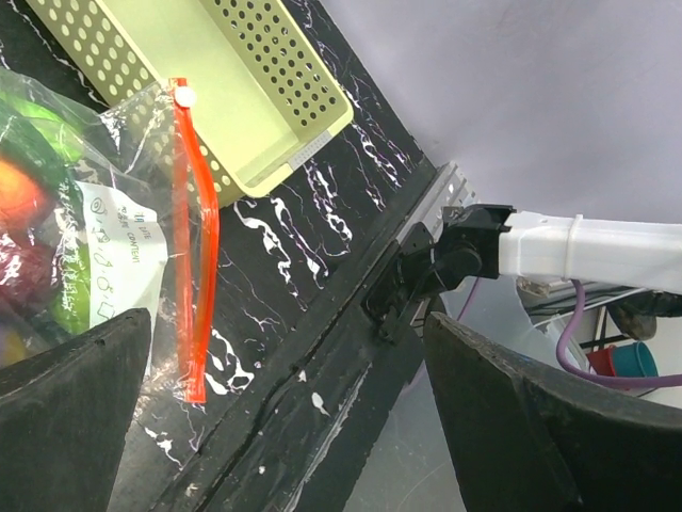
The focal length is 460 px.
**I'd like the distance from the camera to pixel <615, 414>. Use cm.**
7 centimeters

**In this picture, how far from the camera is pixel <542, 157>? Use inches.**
30 inches

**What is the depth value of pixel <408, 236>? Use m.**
0.66 meters

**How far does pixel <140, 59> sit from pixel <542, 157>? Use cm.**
62 centimeters

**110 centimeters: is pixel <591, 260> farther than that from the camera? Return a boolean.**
false

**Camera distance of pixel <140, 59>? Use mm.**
336 millimeters

